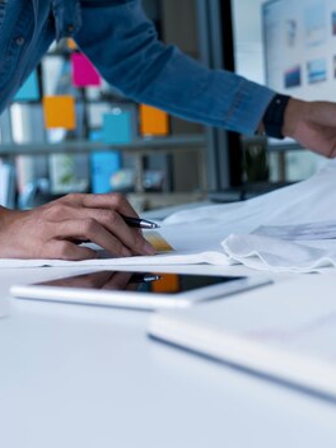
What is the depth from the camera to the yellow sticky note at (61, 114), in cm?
338.5
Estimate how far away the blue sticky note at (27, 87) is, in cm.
346.5
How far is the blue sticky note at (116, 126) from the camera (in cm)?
324.8
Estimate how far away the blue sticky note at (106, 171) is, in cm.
450.4
